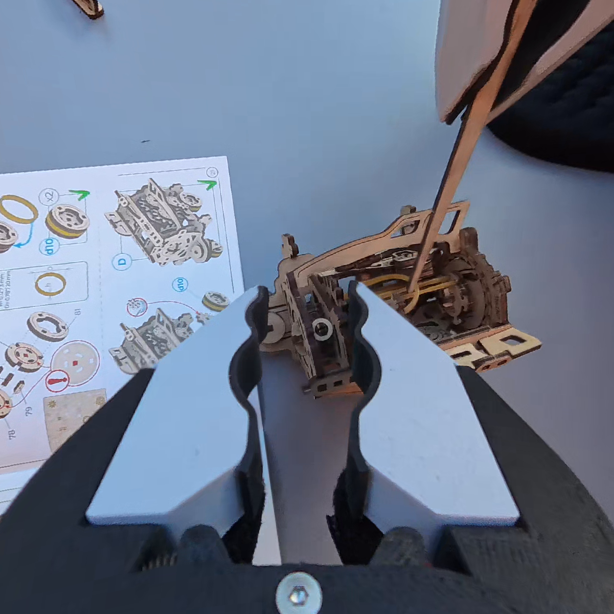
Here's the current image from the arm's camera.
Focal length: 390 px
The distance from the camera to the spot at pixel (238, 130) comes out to 234 millimetres.
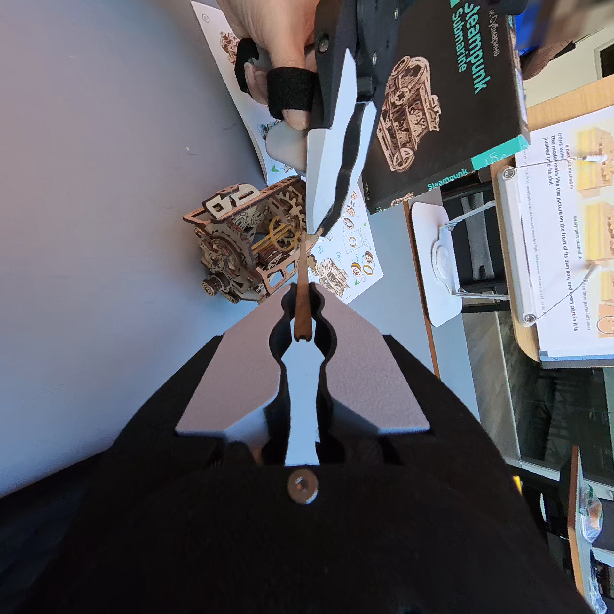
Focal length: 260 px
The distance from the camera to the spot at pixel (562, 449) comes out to 4167 millimetres.
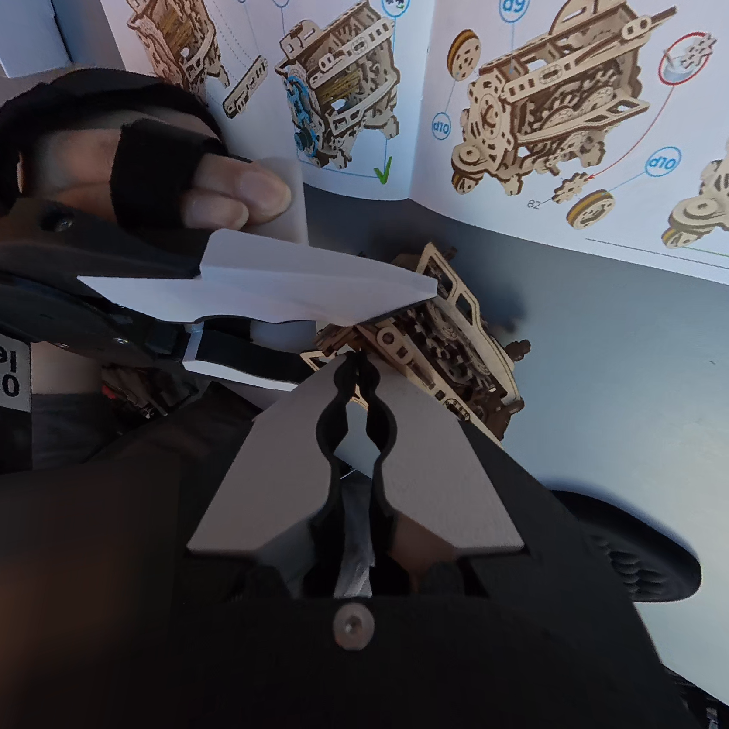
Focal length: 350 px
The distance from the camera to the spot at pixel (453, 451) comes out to 85 millimetres.
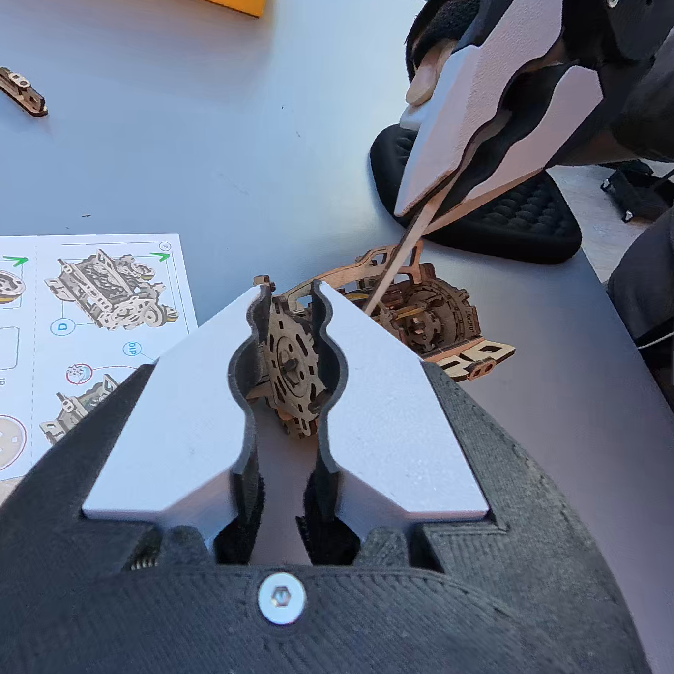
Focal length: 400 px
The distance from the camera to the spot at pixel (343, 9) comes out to 457 millimetres.
